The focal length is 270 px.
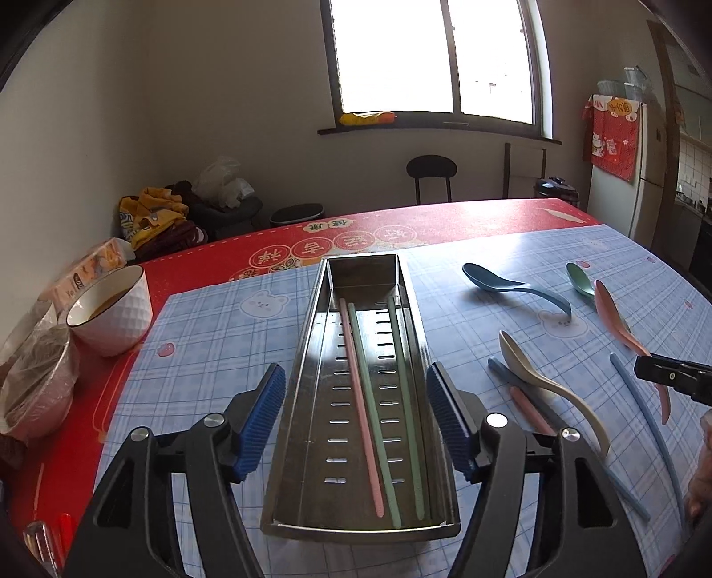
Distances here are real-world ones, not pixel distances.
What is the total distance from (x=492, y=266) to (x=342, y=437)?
0.989 ft

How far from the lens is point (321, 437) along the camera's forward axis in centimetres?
17.8

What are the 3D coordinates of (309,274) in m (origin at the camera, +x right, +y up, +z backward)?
(-0.062, 0.030, -0.378)

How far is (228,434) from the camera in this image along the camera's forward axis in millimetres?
70

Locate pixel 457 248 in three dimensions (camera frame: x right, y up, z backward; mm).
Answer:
(162, 73, -401)

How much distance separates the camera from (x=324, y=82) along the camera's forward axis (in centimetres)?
94.2

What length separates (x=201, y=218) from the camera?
2.739ft

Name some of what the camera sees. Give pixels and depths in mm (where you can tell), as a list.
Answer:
- black chair (431, 170): 1166 mm
- pink chopstick (529, 409): 166 mm
- steel perforated tray (312, 338): 222 mm
- wrapped bowl (35, 387)

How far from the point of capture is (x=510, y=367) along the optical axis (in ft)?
0.644

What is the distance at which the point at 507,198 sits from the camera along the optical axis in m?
1.391

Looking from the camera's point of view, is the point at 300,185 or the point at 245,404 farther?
the point at 300,185

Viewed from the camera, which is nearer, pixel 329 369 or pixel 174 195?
pixel 329 369

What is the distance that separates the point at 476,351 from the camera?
23.1cm

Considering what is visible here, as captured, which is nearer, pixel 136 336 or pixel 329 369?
pixel 329 369

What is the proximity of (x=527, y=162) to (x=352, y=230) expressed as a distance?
1508 millimetres

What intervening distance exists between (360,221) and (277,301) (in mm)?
282

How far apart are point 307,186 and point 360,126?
0.375 metres

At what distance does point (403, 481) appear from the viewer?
0.473 feet
